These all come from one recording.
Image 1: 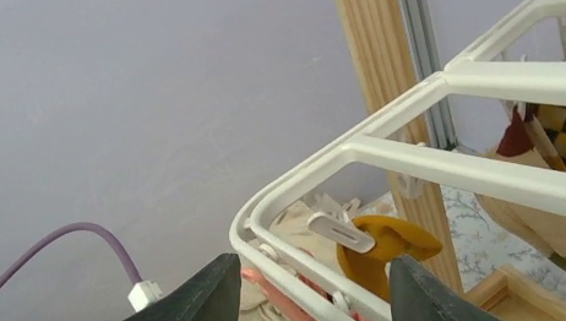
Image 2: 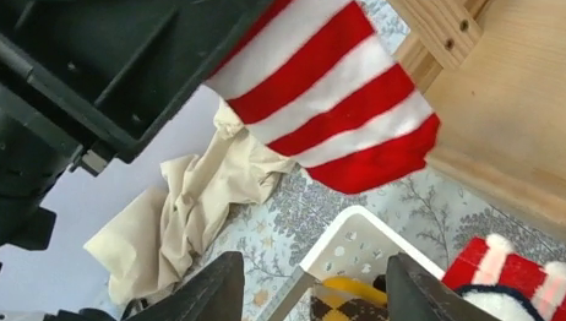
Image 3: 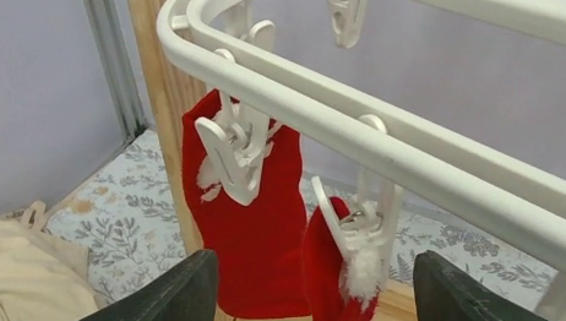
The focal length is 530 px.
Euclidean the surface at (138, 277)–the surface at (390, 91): 39.2 cm
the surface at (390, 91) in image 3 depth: 67.2 cm
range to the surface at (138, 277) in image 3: 66.2 cm
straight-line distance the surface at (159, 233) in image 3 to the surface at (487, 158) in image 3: 62.6 cm
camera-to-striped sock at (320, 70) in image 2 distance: 22.5 cm
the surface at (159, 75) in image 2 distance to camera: 21.3 cm
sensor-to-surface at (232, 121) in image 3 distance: 21.5 cm
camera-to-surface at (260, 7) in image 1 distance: 77.2 cm
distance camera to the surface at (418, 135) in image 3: 15.6 cm
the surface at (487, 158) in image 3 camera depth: 14.3 cm
